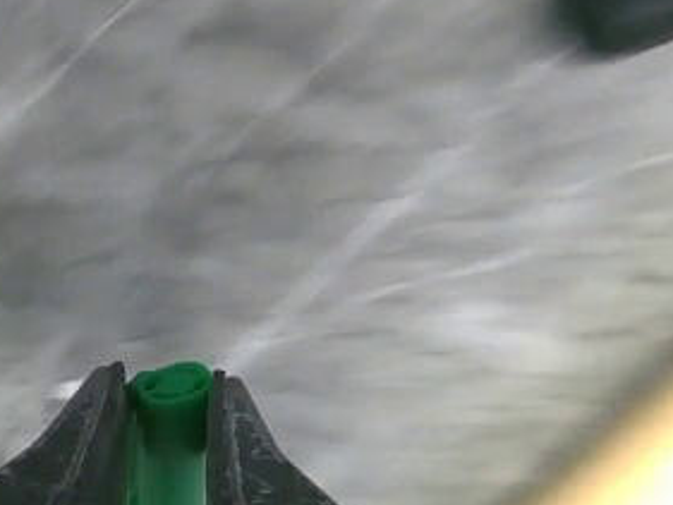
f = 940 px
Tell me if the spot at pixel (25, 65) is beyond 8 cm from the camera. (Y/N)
Y
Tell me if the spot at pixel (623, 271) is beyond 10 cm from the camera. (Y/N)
Y
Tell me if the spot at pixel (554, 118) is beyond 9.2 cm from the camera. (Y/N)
Y
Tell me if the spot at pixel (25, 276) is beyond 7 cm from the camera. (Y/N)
Y
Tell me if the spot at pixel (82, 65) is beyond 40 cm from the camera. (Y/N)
N
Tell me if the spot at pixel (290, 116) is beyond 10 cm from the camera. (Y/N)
Y
